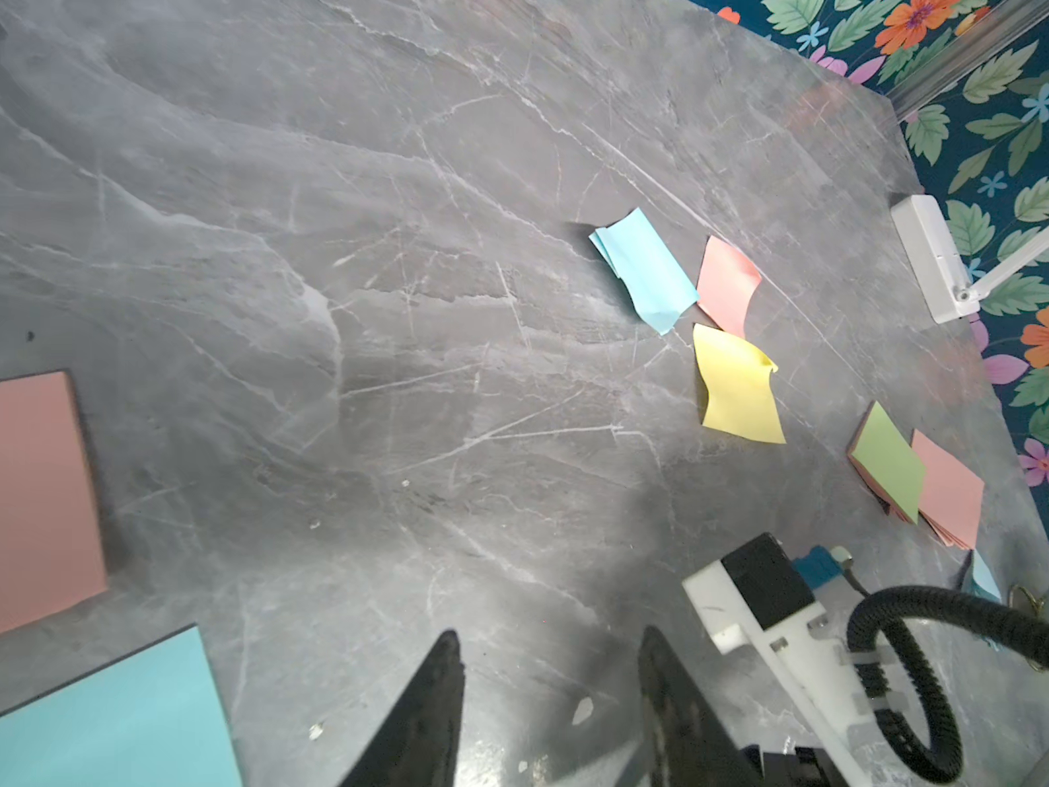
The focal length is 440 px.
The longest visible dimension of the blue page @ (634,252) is 0.08 m.
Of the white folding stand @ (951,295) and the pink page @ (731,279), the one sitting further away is the white folding stand.
